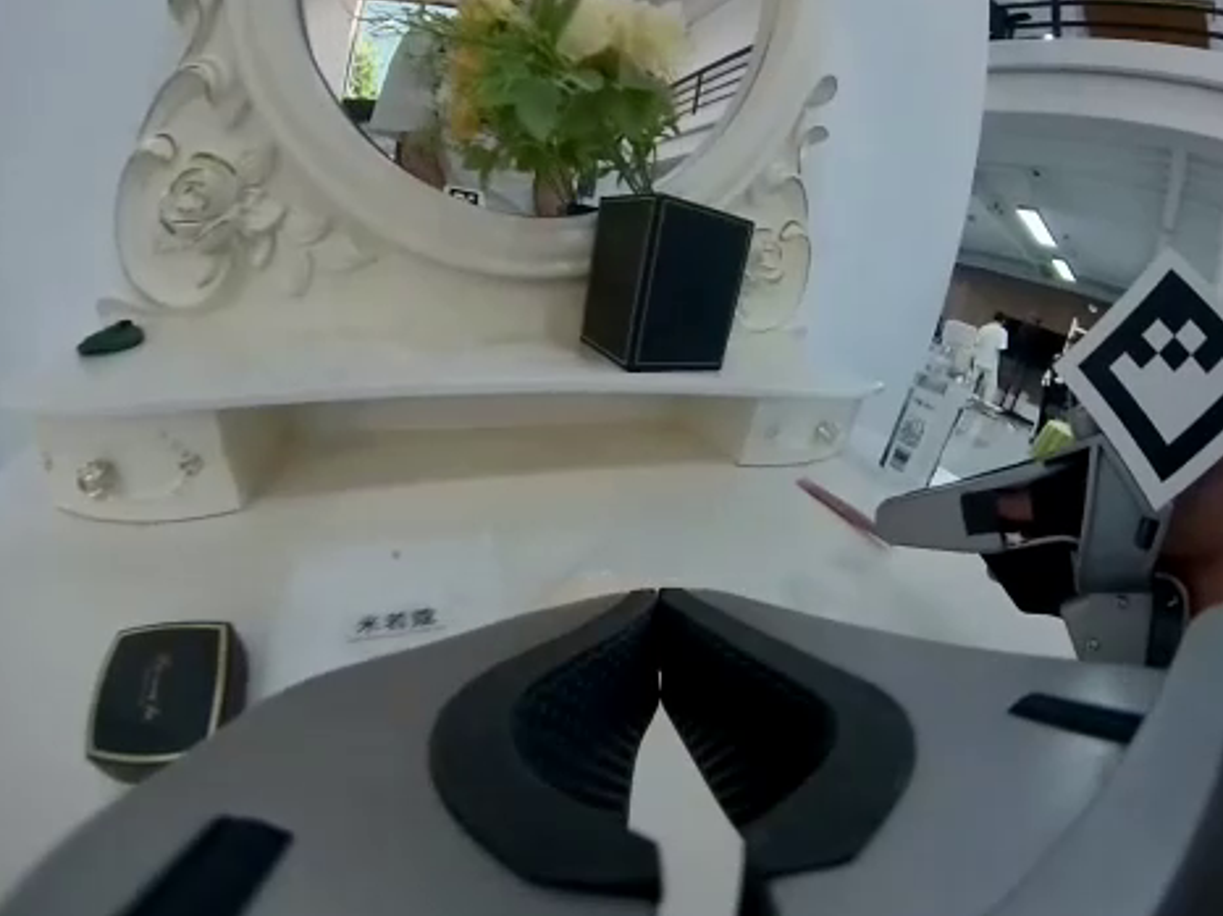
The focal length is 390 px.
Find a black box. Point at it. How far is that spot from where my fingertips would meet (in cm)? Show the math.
Where the fingertips would meet: pixel (671, 586), depth: about 11.0 cm
Black box: pixel (667, 271), depth: about 25.1 cm
Ahead = object depth - fingertip depth = 25.1 - 11.0 = 14.1 cm
Right of the fingertips: about 0.7 cm
Down from the fingertips: about -14.0 cm
Straight-line distance = sqrt(ahead^2 + right^2 + down^2) = sqrt(14.1^2 + 0.7^2 + (-14.0)^2) = 19.9 cm
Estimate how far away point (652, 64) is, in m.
0.21
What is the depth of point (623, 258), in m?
0.26
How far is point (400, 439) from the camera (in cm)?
29.5
